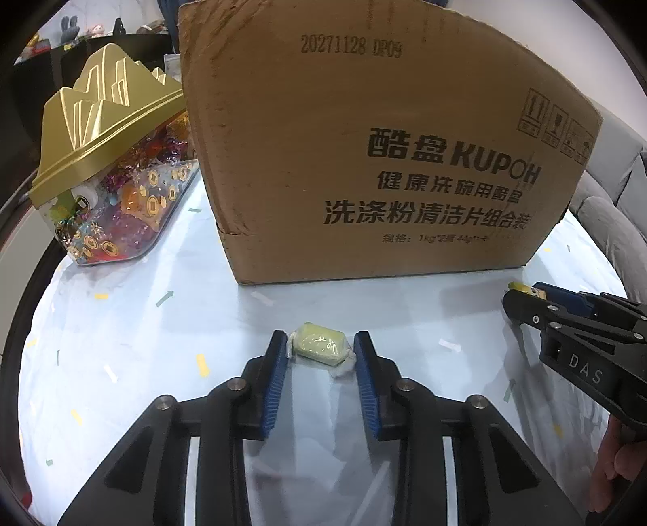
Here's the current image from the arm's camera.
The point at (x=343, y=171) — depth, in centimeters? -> about 7.5 cm
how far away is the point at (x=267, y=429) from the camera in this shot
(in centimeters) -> about 6.8 cm
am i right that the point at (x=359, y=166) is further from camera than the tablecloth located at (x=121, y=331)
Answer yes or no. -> no
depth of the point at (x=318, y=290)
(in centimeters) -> about 13.4 cm
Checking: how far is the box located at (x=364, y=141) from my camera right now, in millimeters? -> about 67 mm
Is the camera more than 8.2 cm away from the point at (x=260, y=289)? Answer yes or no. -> yes
